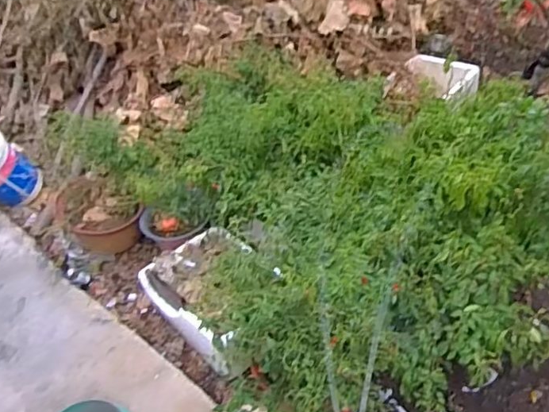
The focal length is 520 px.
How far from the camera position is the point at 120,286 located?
243.8 cm

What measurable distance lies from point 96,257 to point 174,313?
595mm

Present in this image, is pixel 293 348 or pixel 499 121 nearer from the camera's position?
pixel 293 348

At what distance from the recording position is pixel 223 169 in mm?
2233

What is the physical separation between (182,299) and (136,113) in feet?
3.443

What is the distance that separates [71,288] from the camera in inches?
85.47

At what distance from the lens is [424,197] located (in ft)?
5.231

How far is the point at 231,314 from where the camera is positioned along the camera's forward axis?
1552 millimetres

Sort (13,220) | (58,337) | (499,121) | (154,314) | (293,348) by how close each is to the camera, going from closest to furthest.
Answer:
(293,348), (499,121), (58,337), (154,314), (13,220)

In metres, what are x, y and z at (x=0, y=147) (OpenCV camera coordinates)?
(-1.229, -0.252, 2.564)

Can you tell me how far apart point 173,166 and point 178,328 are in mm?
662

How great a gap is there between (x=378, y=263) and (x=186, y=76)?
166.7cm

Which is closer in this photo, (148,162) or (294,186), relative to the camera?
(294,186)

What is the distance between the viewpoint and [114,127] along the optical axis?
2.285m

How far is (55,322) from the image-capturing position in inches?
82.62

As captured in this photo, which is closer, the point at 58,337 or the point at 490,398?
the point at 490,398

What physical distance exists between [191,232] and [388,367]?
1.139 metres

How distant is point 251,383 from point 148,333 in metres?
0.717

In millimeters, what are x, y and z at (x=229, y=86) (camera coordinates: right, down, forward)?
(-192, -531, 2455)

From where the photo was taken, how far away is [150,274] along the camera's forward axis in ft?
6.910

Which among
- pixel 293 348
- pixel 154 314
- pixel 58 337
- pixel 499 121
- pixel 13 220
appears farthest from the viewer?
pixel 13 220

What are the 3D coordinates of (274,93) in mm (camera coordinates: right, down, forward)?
(7, -513, 2490)

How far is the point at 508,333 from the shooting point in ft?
4.832
